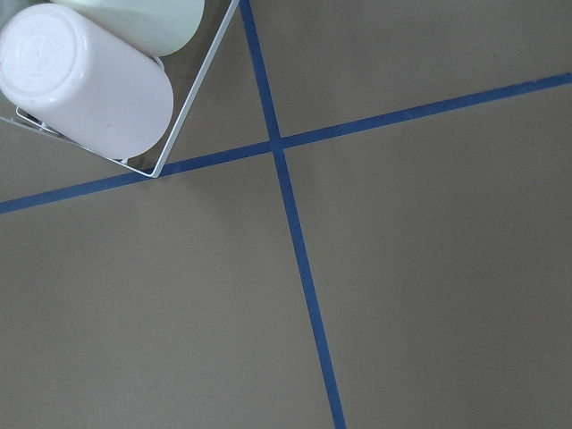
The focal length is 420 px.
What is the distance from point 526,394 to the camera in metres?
0.369

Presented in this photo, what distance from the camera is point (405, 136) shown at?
36.9 centimetres

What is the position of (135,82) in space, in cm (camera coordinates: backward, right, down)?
(-24.7, -9.0, -8.0)

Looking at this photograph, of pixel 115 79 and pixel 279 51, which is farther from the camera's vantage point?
pixel 279 51

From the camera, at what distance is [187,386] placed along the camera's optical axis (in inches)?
14.76

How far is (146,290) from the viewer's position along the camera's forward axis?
375 millimetres

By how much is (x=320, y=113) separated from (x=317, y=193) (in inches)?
2.82

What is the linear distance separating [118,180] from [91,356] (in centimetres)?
16.1

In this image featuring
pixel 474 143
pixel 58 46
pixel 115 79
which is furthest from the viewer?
pixel 474 143

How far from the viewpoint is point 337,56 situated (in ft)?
1.213

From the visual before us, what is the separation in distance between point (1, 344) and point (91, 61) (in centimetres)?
30.2

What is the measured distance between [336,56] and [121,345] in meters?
0.323

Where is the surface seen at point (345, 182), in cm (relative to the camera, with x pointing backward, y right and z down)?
(-37.0, 5.3, -3.0)

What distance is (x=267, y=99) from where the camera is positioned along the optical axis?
37.1cm

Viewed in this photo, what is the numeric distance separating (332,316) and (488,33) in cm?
28.7

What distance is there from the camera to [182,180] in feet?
1.225

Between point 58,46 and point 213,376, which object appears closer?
point 58,46

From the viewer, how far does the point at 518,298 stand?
1.209ft

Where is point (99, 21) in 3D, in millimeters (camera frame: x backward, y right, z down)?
(-232, -104, -109)

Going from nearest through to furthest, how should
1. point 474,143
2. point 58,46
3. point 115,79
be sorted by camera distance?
point 58,46 → point 115,79 → point 474,143

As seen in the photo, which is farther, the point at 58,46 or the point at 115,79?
the point at 115,79

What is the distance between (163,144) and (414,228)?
0.236 metres

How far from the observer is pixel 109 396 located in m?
0.376
